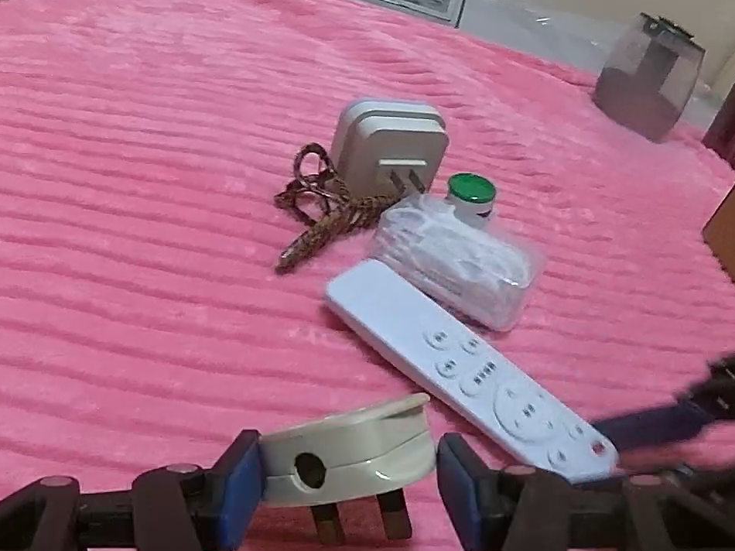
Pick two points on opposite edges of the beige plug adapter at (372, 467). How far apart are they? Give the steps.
Physical size ≈ 4.2 cm
Edge pixels: (265, 472), (435, 465)
Apparent size = √((435 − 265)² + (472 − 465)²) = 170 px
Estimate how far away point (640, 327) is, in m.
0.331
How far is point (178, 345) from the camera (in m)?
0.223
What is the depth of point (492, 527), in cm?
10.0
